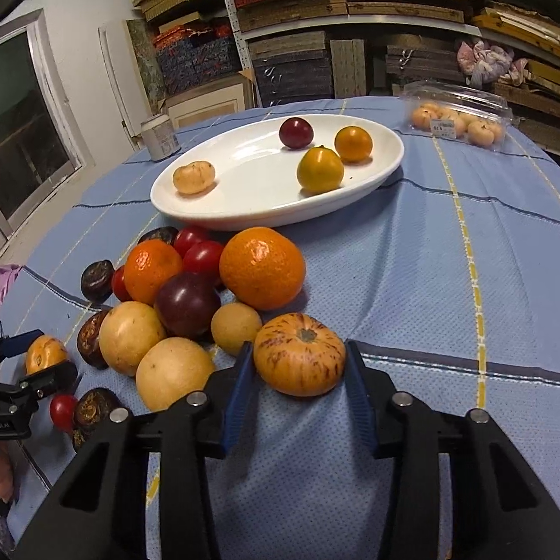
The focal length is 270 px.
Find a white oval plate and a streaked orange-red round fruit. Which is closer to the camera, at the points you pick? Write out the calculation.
White oval plate: pixel (225, 216), depth ≈ 16.1 cm
Streaked orange-red round fruit: pixel (299, 354), depth ≈ 10.3 cm
Depths: 10.3 < 16.1
Closer: streaked orange-red round fruit
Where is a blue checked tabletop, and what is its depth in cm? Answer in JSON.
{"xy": [496, 267], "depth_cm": 14.6}
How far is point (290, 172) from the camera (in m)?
0.26
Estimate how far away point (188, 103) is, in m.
1.14
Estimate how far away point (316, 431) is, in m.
0.11
